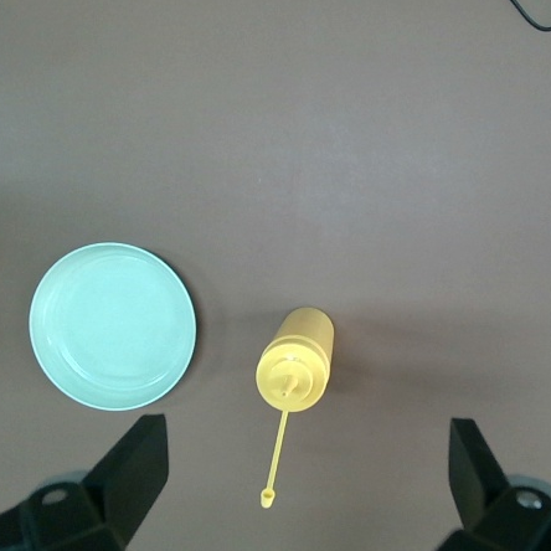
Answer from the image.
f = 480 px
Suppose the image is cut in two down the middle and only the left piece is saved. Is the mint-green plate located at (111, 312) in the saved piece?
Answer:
yes
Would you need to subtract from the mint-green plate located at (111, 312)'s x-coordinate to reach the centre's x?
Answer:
no
